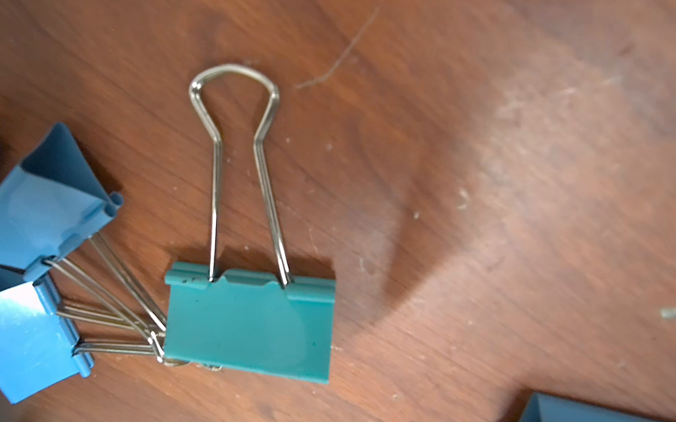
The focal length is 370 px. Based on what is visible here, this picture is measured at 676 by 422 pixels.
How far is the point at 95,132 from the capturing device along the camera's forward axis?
0.297ft

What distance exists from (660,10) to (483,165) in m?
0.034

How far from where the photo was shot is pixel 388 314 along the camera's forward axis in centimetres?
11.5

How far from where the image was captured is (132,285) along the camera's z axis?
0.376 feet

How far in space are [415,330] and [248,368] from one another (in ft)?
0.170

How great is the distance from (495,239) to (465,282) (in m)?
0.014

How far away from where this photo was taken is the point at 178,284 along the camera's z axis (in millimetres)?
103

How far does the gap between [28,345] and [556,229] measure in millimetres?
171

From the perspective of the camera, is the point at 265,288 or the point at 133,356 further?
the point at 133,356

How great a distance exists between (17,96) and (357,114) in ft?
0.296

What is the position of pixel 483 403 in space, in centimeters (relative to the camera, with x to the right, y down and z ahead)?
(4.7, 6.1, 13.2)

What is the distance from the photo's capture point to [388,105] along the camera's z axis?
0.085 m

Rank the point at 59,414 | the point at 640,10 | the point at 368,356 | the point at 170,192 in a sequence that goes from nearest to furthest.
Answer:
the point at 640,10 < the point at 170,192 < the point at 368,356 < the point at 59,414

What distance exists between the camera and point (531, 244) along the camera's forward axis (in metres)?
0.100

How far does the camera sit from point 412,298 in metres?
0.111

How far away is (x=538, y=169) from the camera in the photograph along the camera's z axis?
9.1cm

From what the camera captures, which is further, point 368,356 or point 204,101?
point 368,356

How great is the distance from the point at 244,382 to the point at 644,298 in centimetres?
12.3

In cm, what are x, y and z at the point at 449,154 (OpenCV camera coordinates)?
(2.3, -1.1, 9.0)

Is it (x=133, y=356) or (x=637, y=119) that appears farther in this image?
(x=133, y=356)

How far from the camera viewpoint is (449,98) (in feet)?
0.276

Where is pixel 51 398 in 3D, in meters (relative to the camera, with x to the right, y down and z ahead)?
(-0.152, 0.093, 0.163)

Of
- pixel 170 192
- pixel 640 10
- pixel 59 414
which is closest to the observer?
pixel 640 10
